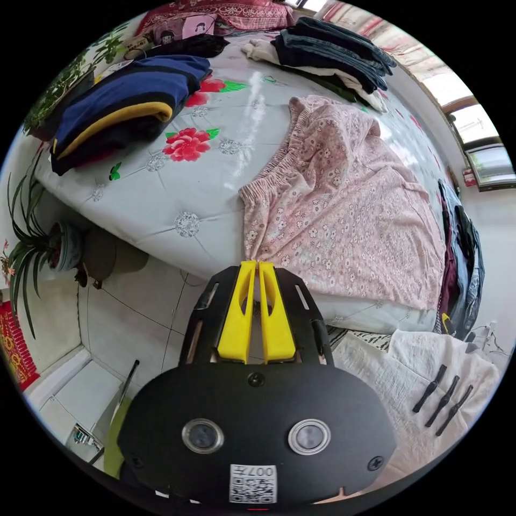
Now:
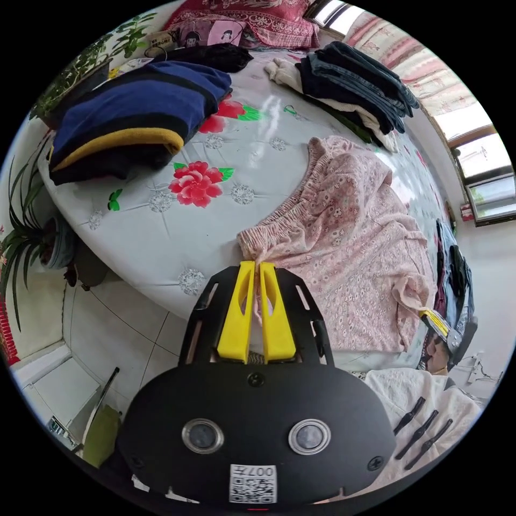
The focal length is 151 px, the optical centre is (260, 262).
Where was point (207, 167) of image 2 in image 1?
[196, 131]
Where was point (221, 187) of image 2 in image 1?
[209, 144]
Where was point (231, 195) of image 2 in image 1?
[219, 149]
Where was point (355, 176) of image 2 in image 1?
[334, 118]
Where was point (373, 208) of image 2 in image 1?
[363, 155]
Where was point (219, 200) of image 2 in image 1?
[208, 153]
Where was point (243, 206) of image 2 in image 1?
[231, 156]
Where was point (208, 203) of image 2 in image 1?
[198, 157]
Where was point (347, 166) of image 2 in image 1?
[326, 112]
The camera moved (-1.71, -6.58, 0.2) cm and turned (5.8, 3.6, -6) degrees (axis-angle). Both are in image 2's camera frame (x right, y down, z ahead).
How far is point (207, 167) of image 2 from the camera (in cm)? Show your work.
Same point in image 1: (196, 131)
Lens distortion: too large to triangulate
Depth by eye ≈ 19.4 cm
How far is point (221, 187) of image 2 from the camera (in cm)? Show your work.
Same point in image 1: (209, 144)
Lens distortion: too large to triangulate
Depth by eye ≈ 19.7 cm
